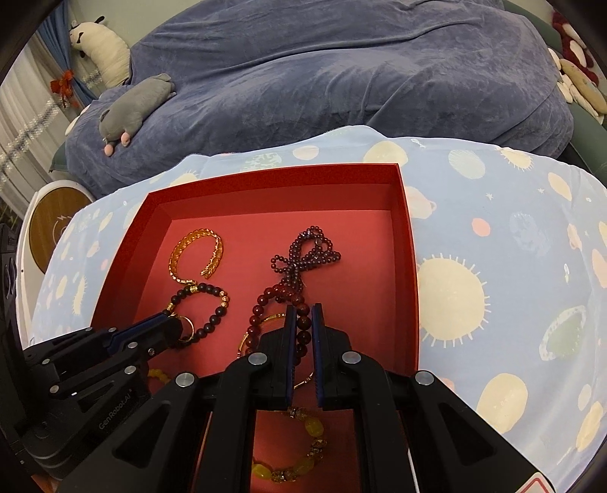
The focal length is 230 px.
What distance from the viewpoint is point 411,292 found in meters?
0.11

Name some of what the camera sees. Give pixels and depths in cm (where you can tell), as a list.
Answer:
- red beaded bracelet (266, 300)
- light blue patterned cloth (493, 266): 14.1 cm
- round wooden stool (57, 228)
- tangled garnet bead strand (309, 252)

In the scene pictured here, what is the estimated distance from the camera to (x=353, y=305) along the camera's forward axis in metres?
0.15

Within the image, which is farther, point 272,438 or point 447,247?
point 447,247

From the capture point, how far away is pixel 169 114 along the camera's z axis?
64.9 centimetres

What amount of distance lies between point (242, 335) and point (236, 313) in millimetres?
19

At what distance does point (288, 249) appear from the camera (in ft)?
0.61

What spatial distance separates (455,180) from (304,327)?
197mm

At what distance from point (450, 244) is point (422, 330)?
7.3cm

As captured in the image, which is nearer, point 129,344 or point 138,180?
point 129,344

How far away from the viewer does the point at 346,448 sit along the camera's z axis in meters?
0.11

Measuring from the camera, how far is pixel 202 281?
0.19 metres

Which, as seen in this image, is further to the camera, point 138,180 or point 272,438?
point 138,180

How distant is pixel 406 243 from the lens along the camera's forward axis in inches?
4.90

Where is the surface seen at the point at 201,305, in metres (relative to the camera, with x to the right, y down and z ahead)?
(-0.086, 0.042, 0.179)

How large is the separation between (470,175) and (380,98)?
0.47 m

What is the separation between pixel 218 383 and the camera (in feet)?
0.23

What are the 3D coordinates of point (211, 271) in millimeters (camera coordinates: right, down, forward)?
(-80, 14, 190)
